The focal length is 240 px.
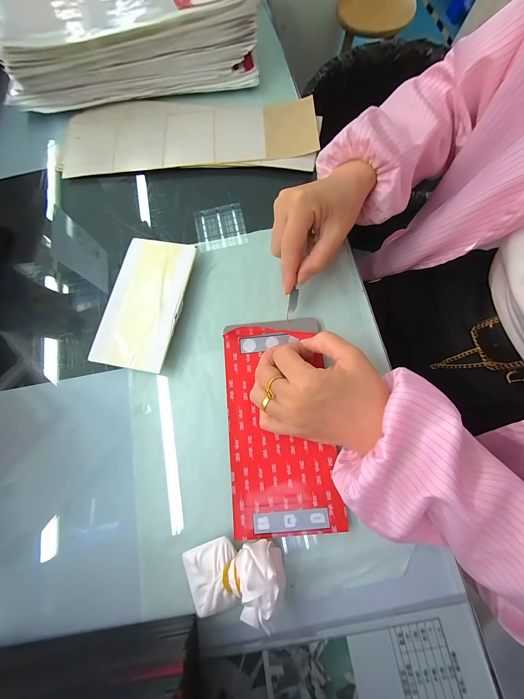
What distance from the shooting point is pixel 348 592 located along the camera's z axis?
20.2 centimetres

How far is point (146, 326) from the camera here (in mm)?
253

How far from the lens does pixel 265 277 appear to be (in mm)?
279

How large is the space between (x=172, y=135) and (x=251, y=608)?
52.1cm

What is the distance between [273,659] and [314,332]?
278 millimetres

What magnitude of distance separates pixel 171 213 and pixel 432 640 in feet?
1.590

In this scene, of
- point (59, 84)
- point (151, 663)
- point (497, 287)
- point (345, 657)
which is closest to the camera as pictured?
point (151, 663)

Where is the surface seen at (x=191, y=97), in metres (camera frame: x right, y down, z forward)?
(-0.098, -0.353, 0.336)

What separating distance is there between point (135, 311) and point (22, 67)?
1.090 ft

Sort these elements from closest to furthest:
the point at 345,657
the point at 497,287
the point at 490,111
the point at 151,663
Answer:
the point at 151,663 < the point at 345,657 < the point at 490,111 < the point at 497,287

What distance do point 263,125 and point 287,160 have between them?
0.071 metres

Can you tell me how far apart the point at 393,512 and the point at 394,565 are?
0.073m

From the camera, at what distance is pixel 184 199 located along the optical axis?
30.4cm

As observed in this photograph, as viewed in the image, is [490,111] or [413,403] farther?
[490,111]

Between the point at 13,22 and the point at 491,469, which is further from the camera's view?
the point at 13,22

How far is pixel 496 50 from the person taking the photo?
0.675ft

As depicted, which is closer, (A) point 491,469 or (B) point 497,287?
(A) point 491,469

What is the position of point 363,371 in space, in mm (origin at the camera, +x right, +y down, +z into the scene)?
(81, 17, 190)

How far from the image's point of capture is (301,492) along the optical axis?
0.710 feet

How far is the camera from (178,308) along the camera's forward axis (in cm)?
25.8

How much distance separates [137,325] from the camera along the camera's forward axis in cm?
25.4

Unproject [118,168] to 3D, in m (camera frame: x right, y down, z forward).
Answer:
(-0.188, -0.237, 0.313)

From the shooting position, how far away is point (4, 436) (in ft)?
1.180
